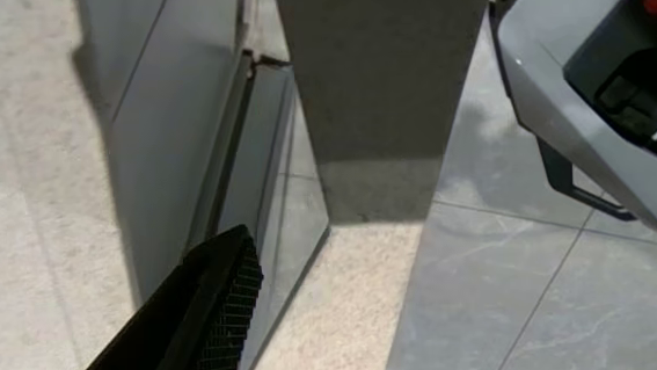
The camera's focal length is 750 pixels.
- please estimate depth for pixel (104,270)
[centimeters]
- 14.3 cm
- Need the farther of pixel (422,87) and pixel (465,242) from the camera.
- pixel (465,242)
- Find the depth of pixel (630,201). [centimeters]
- 89.5 cm
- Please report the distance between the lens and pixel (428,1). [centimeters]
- 9.3 cm
